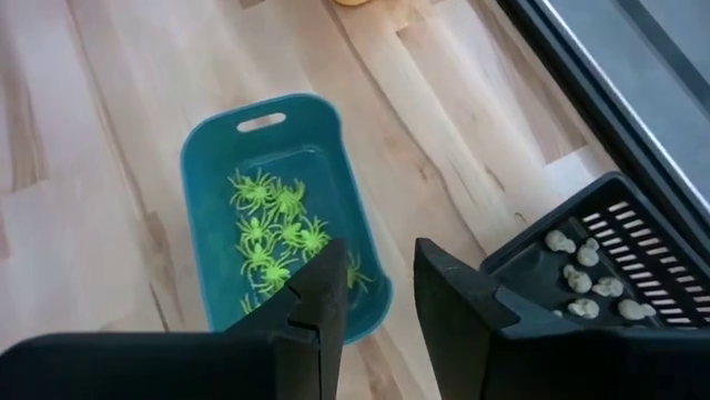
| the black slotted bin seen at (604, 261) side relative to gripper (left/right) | Right |
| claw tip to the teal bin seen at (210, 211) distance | 0.170 meters |
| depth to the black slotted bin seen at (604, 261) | 0.254 meters |
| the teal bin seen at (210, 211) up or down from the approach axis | Down |
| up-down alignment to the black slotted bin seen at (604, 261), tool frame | Down: 0.077 meters |
